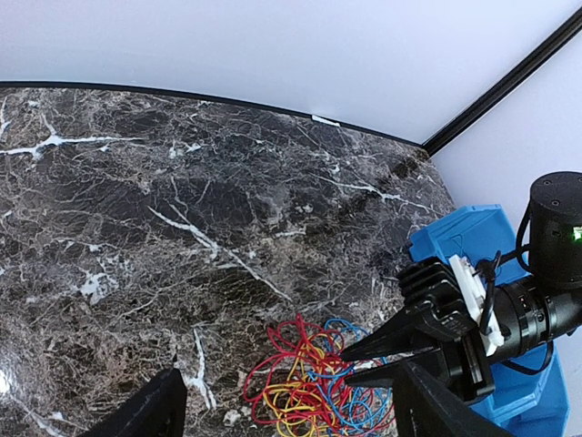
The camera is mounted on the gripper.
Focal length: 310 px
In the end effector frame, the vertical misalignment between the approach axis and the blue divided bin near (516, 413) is 28 cm down.
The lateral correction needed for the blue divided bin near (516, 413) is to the right.
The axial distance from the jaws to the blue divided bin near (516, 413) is 10 cm.
